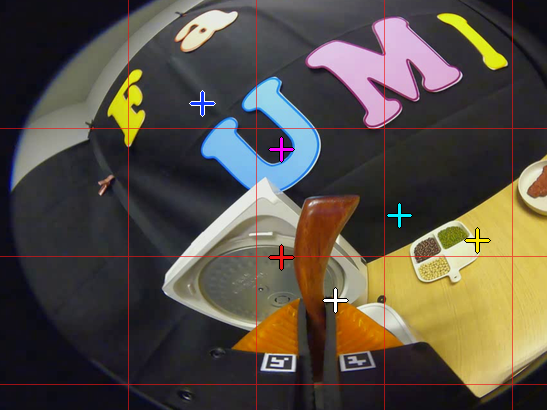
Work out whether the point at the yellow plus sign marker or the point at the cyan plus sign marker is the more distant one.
The point at the cyan plus sign marker
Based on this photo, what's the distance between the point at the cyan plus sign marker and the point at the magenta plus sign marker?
15 in
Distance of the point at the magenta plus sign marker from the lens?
21 in
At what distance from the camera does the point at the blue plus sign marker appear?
20 in
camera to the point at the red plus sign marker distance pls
8 in
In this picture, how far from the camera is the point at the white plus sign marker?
5 in
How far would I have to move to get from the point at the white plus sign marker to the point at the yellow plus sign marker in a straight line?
17 in
